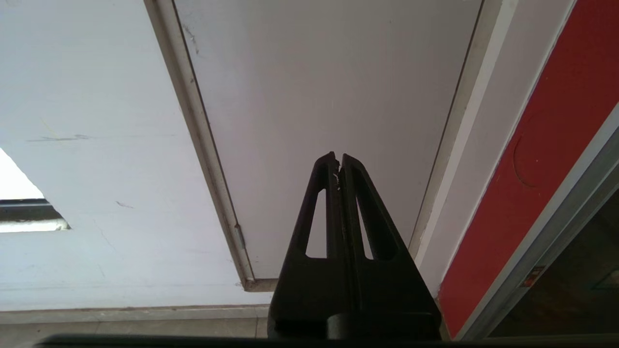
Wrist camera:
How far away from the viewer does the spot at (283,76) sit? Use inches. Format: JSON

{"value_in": 23}

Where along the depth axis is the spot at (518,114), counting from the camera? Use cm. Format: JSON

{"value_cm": 62}

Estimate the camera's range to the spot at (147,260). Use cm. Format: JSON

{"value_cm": 95}

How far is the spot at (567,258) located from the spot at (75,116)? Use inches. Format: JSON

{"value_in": 40}

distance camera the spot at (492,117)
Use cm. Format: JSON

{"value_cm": 62}

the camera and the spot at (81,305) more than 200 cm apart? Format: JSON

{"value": false}

